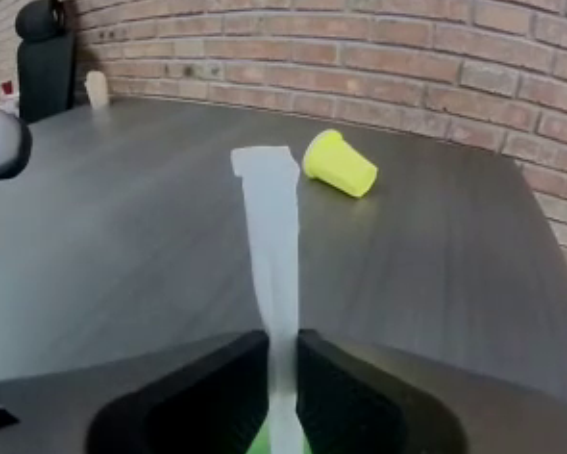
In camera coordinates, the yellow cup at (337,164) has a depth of 13.6 inches.
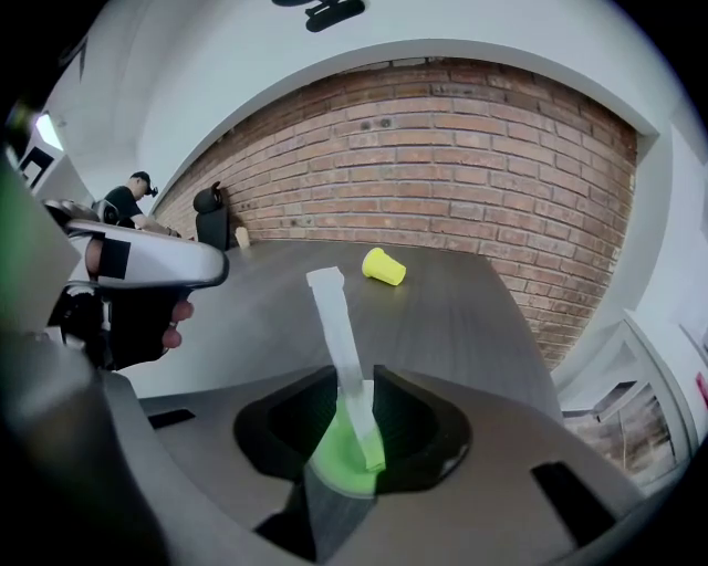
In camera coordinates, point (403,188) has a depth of 19.8 inches.
